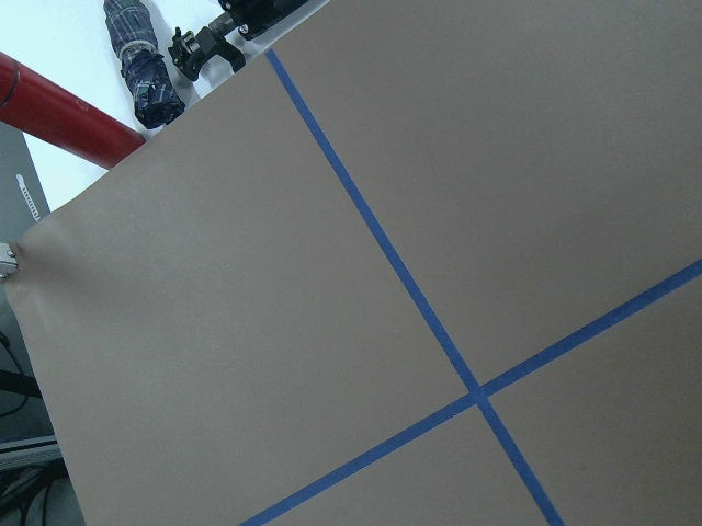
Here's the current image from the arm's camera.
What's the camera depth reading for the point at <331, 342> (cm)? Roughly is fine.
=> 46 cm
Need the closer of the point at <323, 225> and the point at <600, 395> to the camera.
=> the point at <600, 395>
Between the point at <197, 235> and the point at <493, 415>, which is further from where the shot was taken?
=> the point at <197, 235>
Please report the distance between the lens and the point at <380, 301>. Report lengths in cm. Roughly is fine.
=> 45 cm
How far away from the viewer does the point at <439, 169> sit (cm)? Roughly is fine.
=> 45 cm
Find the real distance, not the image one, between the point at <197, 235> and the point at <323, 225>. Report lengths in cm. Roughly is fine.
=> 14 cm
